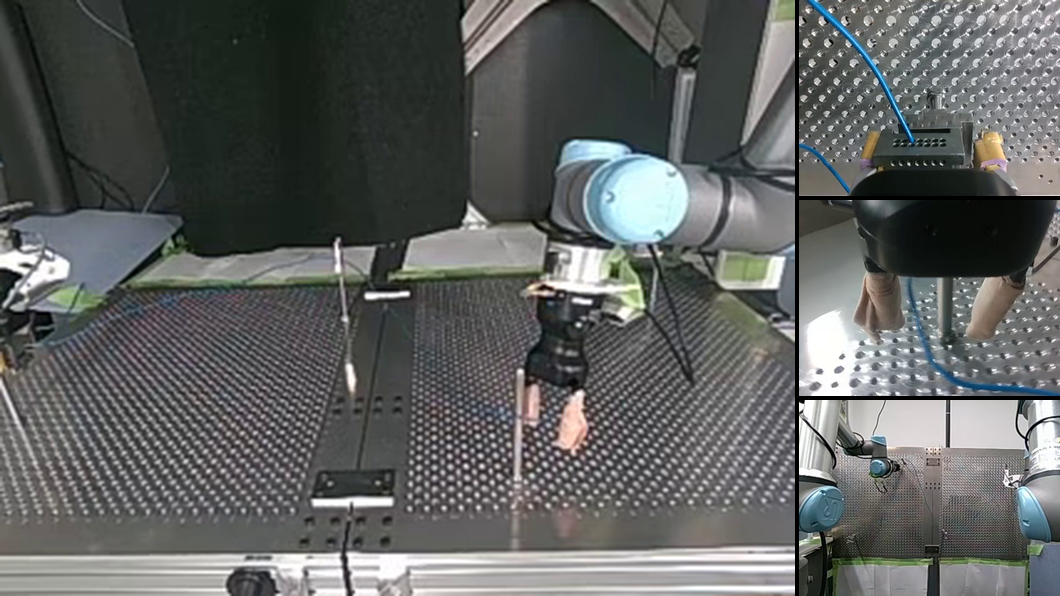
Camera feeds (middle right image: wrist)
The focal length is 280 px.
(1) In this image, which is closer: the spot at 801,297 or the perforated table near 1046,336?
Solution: the perforated table near 1046,336
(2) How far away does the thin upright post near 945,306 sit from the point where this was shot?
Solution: 21.6cm
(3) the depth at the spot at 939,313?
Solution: 22.3cm
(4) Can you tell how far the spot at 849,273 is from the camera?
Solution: 176.8cm
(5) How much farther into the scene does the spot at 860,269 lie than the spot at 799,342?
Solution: 156.5cm
